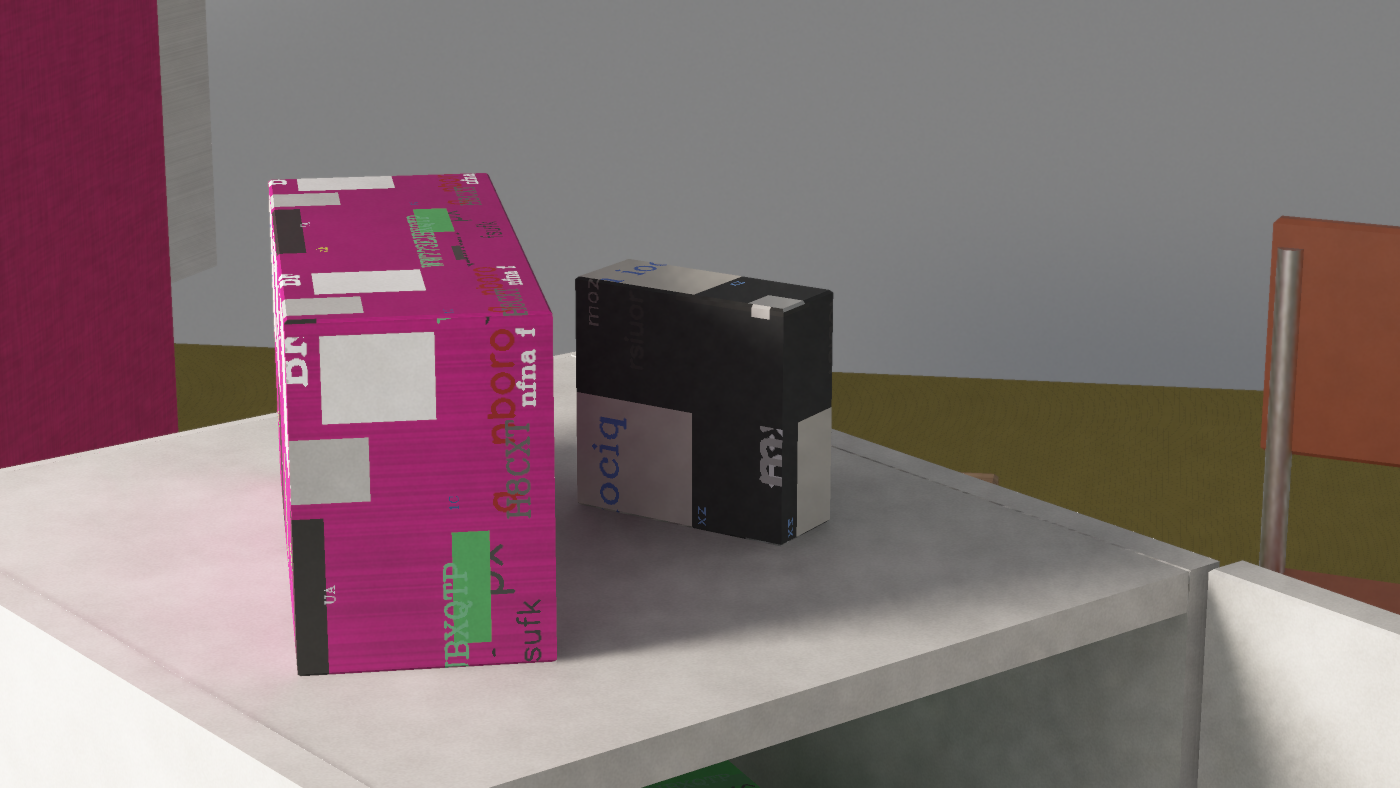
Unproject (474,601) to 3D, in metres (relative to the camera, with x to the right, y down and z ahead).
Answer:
(-0.058, 0.053, 0.751)

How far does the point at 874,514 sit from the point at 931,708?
0.083 metres

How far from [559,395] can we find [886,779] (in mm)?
172

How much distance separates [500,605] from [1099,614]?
0.171m

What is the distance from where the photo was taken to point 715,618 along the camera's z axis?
0.791 metres

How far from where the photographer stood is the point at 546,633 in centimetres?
75.7

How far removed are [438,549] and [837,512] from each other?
6.73 inches

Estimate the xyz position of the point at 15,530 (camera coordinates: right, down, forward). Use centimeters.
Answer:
(-20.1, 4.0, 86.1)

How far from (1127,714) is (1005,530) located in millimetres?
64

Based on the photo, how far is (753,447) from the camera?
2.771ft

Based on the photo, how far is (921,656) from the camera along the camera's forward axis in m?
0.766

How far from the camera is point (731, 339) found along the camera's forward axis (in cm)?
84.0

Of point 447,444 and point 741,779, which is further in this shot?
point 741,779

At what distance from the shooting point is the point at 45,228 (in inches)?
90.68

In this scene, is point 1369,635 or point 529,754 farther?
point 1369,635

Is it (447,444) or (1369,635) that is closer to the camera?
(447,444)

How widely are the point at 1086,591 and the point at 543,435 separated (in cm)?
16.9

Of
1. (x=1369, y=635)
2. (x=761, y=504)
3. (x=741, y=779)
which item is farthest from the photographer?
(x=741, y=779)

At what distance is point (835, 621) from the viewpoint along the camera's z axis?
789 millimetres

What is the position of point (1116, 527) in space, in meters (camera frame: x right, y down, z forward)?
(0.123, 0.039, 0.864)

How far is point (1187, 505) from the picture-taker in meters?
4.864

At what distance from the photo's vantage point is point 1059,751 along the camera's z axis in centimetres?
88.4

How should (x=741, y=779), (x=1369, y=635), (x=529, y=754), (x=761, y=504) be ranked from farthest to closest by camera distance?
(x=741, y=779) > (x=761, y=504) > (x=1369, y=635) > (x=529, y=754)
